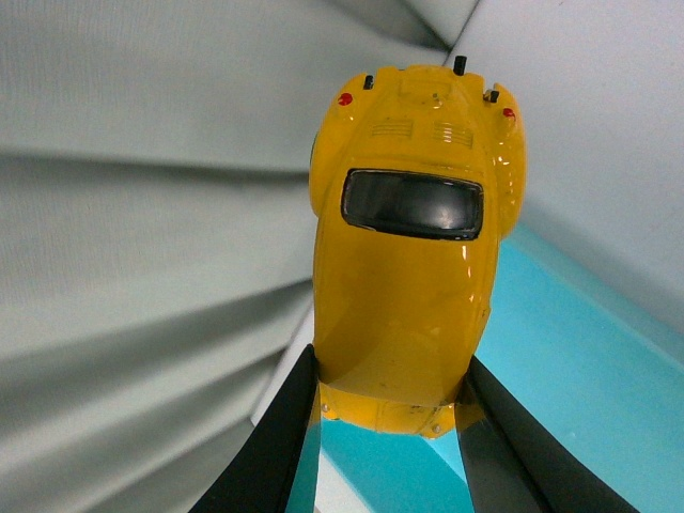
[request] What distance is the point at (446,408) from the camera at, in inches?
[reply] approx. 4 in
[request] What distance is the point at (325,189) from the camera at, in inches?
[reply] approx. 3 in
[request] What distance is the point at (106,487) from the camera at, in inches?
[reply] approx. 14 in
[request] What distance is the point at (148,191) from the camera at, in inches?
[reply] approx. 8 in
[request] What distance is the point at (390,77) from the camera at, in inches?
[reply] approx. 3 in
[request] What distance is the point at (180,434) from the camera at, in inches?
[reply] approx. 16 in
